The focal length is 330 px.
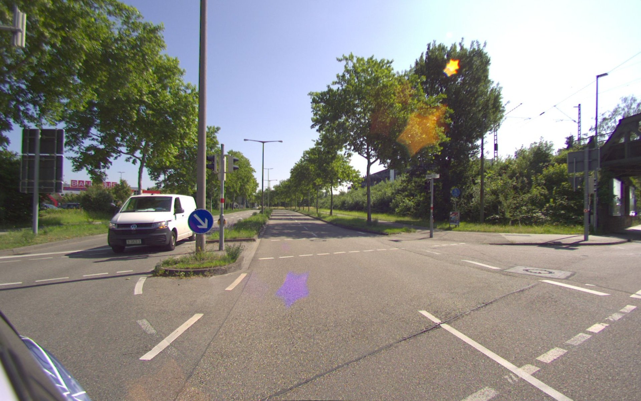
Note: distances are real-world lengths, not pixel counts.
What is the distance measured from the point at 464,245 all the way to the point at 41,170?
20.1 meters

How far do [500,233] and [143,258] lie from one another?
1963 centimetres

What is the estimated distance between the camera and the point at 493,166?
35839 millimetres

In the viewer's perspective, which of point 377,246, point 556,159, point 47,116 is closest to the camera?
point 377,246

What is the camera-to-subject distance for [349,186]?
44.7 meters

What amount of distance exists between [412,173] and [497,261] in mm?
21888

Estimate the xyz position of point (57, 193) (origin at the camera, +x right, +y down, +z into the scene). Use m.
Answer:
(-12.24, -0.28, 15.77)

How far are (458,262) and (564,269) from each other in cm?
260

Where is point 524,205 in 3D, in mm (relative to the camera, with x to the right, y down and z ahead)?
(16061, 426, 25619)

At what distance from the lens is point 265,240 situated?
14955mm

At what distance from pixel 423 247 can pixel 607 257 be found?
6.04 meters

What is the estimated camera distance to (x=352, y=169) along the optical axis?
44.2 m

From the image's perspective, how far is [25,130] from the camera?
51.5 ft

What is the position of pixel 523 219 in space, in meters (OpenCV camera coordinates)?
(15.07, 1.43, 24.15)

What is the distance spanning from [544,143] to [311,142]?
2562cm

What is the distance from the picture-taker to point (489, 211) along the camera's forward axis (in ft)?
88.7

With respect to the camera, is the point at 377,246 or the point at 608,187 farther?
the point at 608,187

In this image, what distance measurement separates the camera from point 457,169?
35.0m

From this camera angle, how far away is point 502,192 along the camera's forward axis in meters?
26.9

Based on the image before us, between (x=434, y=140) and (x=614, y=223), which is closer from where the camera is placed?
(x=434, y=140)

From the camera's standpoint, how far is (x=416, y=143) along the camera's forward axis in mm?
23933

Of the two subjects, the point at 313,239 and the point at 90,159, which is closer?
the point at 313,239

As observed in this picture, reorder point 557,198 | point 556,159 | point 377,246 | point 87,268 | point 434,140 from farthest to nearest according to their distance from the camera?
point 556,159, point 557,198, point 434,140, point 377,246, point 87,268
